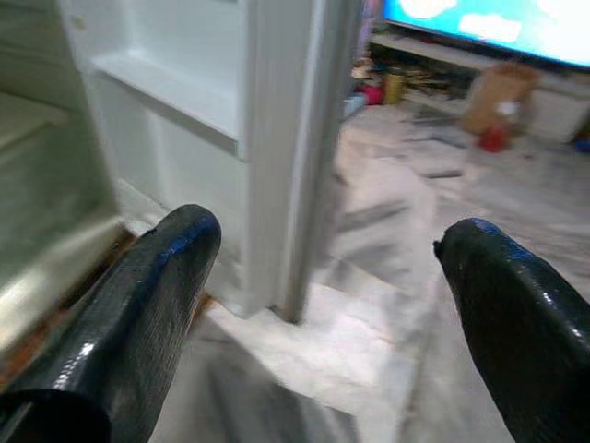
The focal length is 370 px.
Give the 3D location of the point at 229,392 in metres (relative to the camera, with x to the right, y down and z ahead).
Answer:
(-0.146, 0.392, 0.834)

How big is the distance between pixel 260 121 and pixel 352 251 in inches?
31.48

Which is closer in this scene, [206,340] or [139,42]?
[139,42]

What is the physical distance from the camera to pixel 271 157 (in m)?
0.51

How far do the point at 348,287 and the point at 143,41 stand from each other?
2.582ft

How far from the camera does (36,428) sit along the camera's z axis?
8.8cm

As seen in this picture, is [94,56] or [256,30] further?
[94,56]

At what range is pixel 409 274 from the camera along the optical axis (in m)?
1.14

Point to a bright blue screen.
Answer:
(488,23)

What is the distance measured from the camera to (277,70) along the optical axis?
0.43 m

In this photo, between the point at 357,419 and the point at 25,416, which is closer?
the point at 25,416

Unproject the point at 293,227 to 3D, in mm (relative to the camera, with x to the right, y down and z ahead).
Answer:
(-2, 19, 642)

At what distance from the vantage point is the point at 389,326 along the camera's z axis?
38.95 inches

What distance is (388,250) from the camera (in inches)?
47.56

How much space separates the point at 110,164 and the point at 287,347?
0.57m

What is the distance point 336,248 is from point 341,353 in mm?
357

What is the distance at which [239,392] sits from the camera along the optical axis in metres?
0.83

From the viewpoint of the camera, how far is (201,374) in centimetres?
85.6
